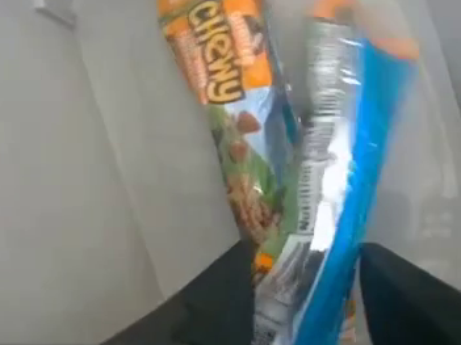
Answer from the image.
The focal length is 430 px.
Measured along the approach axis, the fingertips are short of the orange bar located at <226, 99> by 3.5 cm.
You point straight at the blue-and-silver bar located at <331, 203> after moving 0.4 cm to the right and 1.7 cm up.
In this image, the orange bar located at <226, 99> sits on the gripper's left.
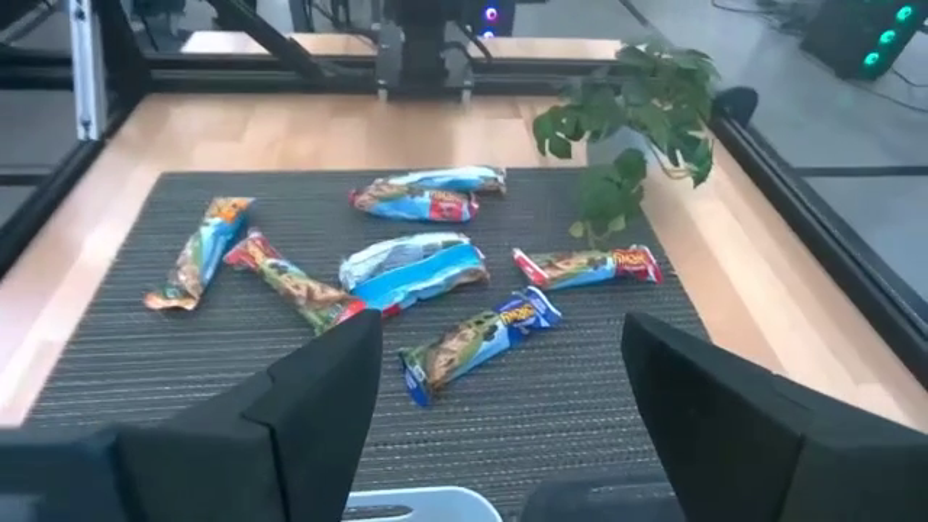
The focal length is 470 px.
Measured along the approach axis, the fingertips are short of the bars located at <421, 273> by 24.9 cm.
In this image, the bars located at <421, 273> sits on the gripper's left.
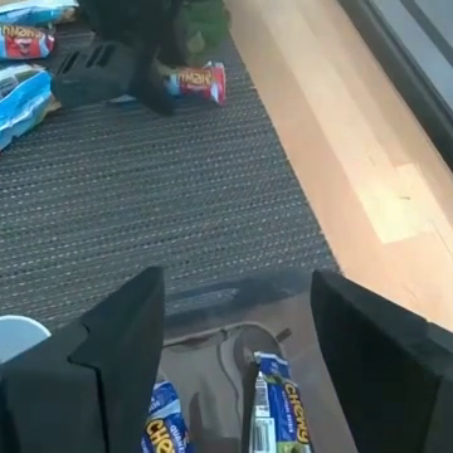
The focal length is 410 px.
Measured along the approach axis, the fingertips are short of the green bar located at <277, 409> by 8.7 cm.
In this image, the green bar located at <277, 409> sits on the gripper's right.
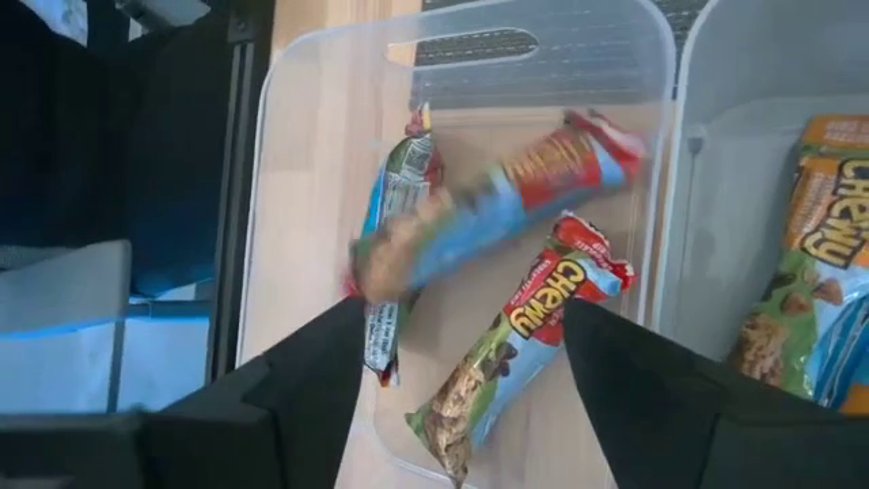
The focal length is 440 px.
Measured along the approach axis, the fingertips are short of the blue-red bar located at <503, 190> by 6.8 cm.
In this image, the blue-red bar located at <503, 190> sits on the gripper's right.
